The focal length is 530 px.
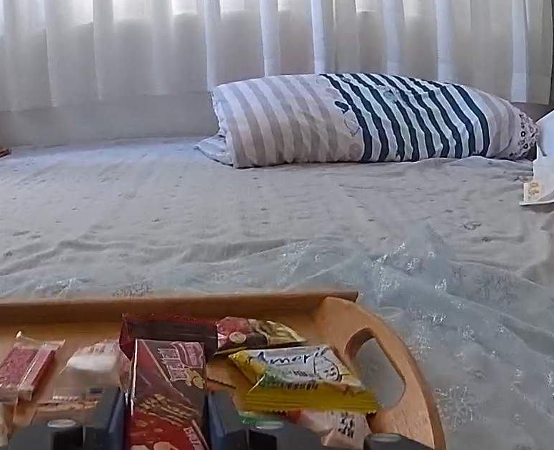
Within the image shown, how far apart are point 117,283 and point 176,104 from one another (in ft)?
4.165

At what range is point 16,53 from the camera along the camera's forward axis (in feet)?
5.153

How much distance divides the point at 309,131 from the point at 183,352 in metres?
1.113

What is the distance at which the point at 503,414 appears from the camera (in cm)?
30.3

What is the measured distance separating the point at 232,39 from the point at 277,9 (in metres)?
0.177

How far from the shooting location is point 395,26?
167.1 cm

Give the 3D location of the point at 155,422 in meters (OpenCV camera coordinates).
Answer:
(-0.029, 0.049, 0.123)

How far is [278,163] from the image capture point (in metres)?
1.221

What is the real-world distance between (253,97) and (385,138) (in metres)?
0.339

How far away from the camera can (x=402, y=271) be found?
508 mm

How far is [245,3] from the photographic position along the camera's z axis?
5.308 ft

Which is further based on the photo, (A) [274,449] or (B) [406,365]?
(B) [406,365]

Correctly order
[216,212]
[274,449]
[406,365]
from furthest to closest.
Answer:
1. [216,212]
2. [406,365]
3. [274,449]

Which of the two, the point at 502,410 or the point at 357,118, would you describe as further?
the point at 357,118

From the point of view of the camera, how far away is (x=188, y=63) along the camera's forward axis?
64.95 inches

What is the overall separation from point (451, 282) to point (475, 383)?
13.9 centimetres

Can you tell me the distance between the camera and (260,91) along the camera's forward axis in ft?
4.401

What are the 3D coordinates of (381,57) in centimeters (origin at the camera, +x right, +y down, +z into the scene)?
(36.4, -55.6, 170.4)

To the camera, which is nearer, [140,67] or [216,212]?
[216,212]

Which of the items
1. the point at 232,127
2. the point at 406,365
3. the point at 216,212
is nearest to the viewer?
the point at 406,365

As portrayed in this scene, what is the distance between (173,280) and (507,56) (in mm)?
1666

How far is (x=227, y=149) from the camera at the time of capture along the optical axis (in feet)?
4.146

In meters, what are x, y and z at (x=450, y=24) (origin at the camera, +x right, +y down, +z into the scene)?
(0.616, -0.680, 1.671)
